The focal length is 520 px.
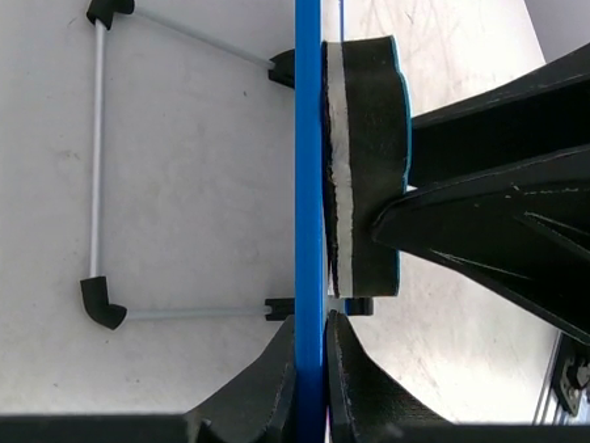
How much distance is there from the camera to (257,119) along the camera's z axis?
1.037 feet

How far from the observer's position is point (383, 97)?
129mm

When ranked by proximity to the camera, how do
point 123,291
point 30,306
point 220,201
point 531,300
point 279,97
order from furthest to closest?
point 279,97 → point 220,201 → point 123,291 → point 30,306 → point 531,300

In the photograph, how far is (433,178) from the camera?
0.159 m

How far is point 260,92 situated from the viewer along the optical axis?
321mm

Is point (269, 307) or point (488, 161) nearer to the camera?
point (488, 161)

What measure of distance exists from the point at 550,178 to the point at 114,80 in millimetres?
210

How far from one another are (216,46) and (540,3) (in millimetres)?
588

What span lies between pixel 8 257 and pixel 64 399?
0.065 meters

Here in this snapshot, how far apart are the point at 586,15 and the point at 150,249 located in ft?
2.284

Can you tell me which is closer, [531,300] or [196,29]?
[531,300]

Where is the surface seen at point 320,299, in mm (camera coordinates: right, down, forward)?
(6, 17, 110)

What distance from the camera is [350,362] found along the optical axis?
0.101m

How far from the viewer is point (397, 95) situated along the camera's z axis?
12.9 centimetres

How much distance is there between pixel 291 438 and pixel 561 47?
79.8 cm

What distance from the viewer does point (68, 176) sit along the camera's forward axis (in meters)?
0.237

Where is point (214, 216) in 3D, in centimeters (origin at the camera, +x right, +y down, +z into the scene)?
(-4.4, -0.2, 28.6)

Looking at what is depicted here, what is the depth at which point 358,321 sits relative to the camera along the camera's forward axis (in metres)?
0.355

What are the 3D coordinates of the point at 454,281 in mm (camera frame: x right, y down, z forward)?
(142, 53, 450)

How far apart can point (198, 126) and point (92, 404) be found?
15.1 centimetres

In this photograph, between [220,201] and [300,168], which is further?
[220,201]

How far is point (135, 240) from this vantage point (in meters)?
0.253

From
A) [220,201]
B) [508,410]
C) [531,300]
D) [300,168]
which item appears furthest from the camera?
[508,410]
